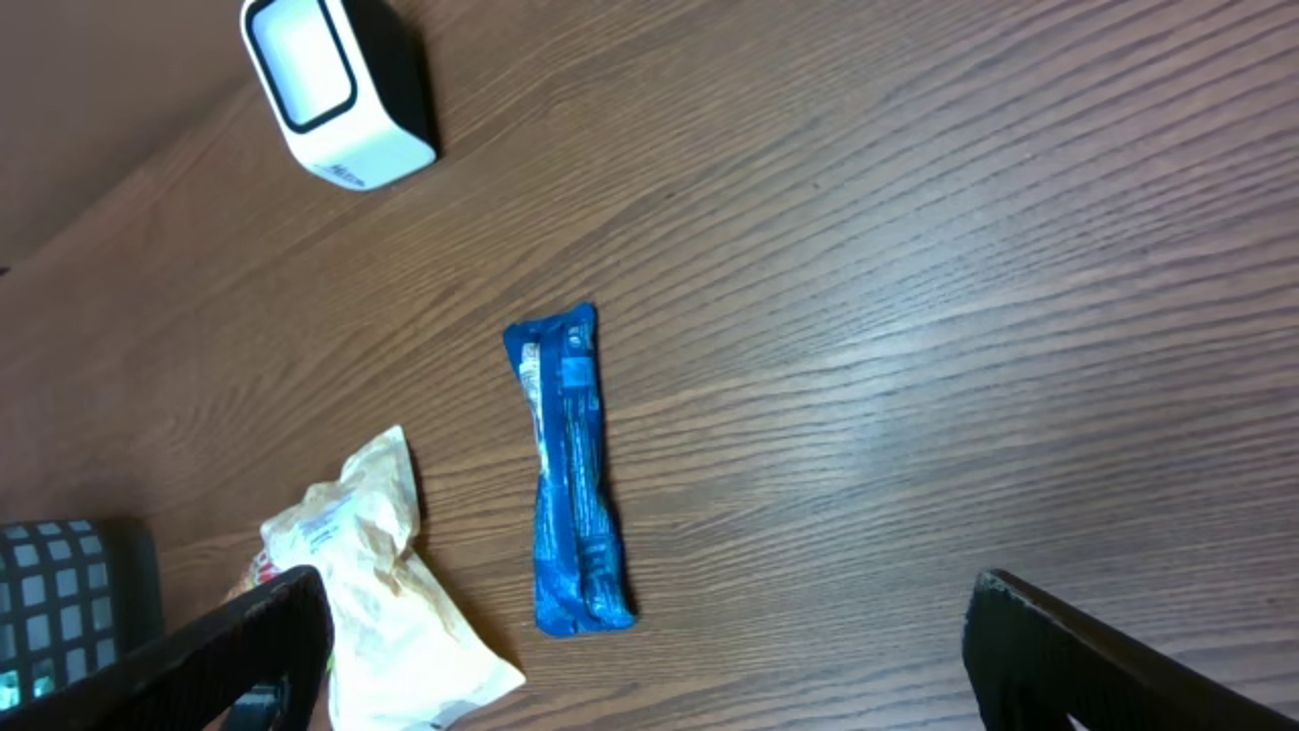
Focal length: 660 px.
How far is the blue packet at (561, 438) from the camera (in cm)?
40.9
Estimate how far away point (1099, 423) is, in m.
0.294
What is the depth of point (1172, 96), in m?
0.283
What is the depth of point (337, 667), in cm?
44.7
